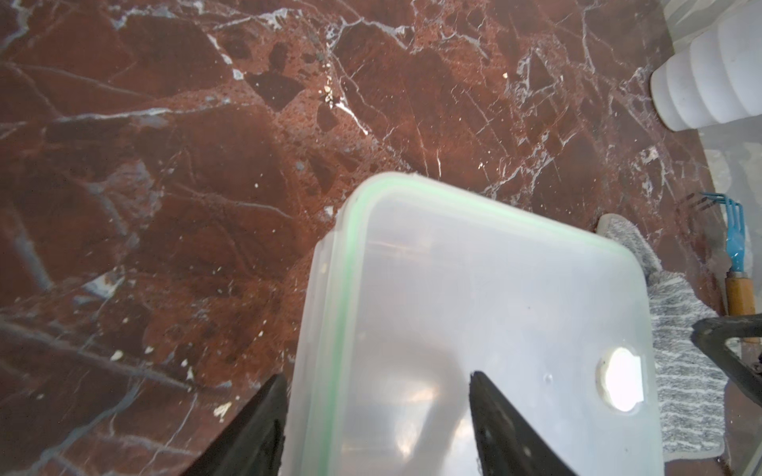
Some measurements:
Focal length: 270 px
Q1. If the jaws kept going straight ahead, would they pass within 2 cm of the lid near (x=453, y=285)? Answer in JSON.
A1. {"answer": false}

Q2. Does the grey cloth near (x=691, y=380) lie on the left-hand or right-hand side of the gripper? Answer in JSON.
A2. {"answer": "right"}

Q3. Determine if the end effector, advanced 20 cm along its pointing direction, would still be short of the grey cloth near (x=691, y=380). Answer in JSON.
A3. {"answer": false}

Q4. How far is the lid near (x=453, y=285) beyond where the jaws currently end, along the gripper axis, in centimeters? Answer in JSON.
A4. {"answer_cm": 2.2}

